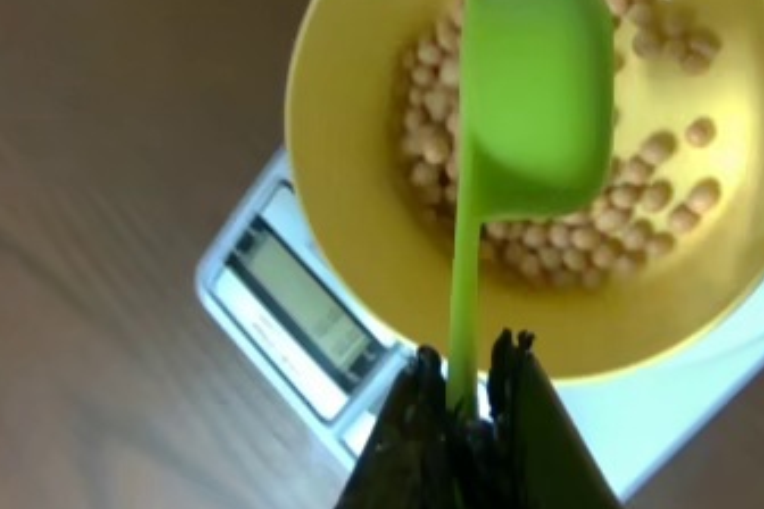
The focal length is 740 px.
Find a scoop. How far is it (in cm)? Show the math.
Pixel: (537, 85)
Edge pixels: (459, 190), (595, 195)
Size in the image = sqrt((595 - 459)^2 + (195 - 190)^2) = 136 px
Actual size ≈ 2.1 cm
Distance from the camera = focal length * actual size / size in the image = 740 * 2.1 / 136 = 11.4 cm
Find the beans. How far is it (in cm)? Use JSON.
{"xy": [635, 235], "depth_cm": 18.6}
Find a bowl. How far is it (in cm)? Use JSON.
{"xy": [756, 92], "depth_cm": 17.3}
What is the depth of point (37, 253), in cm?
31.2
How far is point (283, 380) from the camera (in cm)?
25.5
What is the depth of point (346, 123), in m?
0.19
